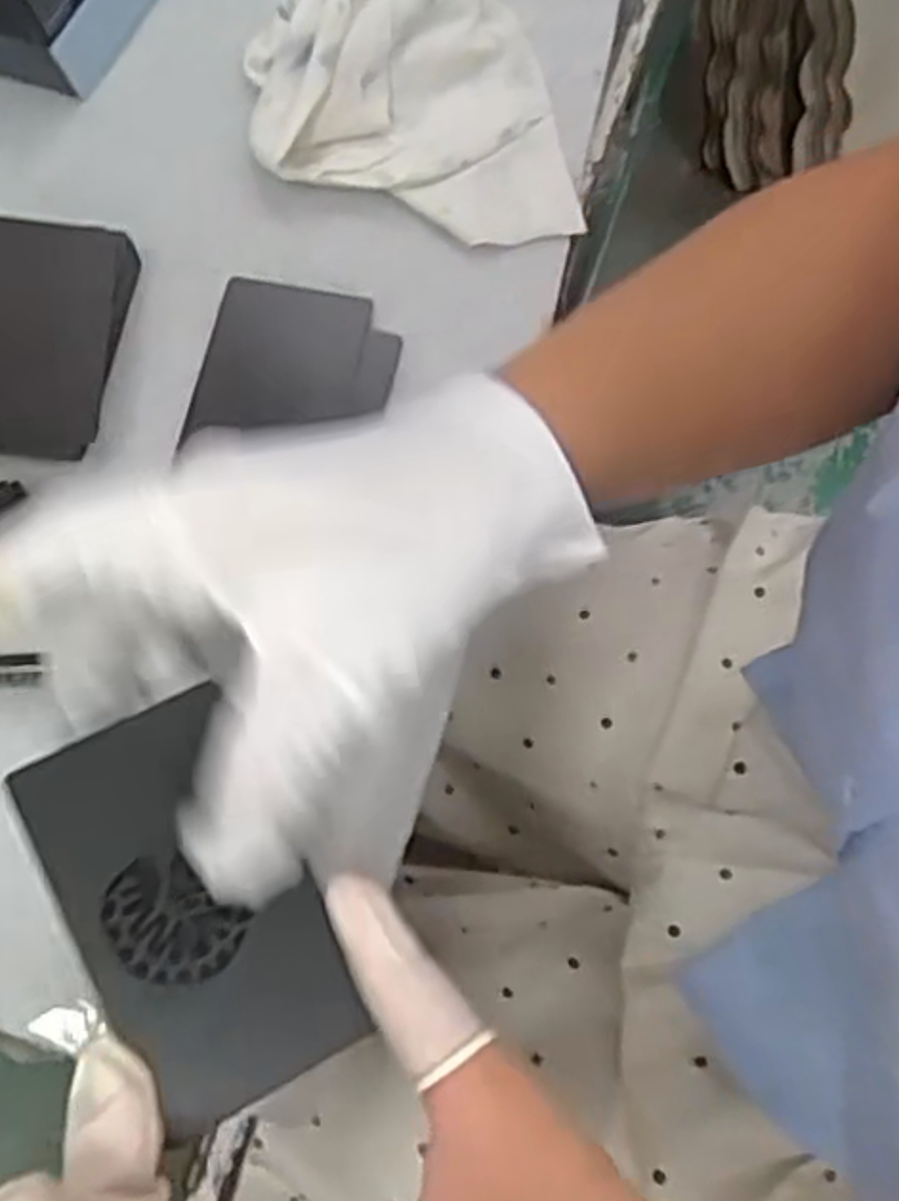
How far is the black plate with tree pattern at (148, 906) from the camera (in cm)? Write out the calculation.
Edge pixels: (94, 732), (274, 1094)
True size ≈ 9.0 cm
Apparent size = sqrt((274 - 94)^2 + (1094 - 732)^2) = 404 px
Focal length ≈ 1140 px
Distance = focal length * true size / apparent size = 1140 * 9.0 / 404 = 25.4 cm
